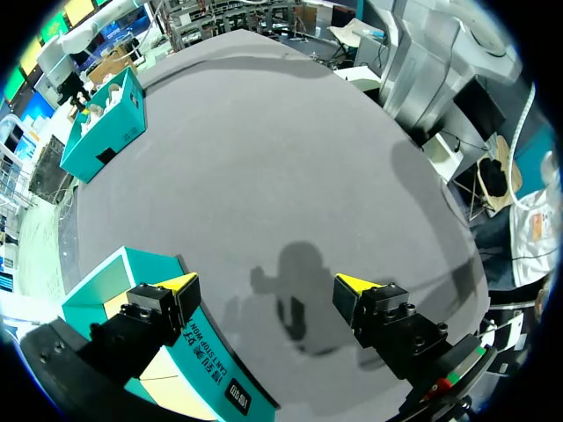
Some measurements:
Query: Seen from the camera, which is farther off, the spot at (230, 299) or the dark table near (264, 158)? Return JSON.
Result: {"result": "dark table near (264, 158)"}
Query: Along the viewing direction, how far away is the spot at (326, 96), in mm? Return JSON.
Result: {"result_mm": 419}
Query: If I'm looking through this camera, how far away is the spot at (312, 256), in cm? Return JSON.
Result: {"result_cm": 30.1}
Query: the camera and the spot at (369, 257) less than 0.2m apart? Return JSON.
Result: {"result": false}
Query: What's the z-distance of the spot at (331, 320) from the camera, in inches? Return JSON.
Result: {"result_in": 10.4}
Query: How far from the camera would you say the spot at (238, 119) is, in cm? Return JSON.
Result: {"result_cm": 40.1}
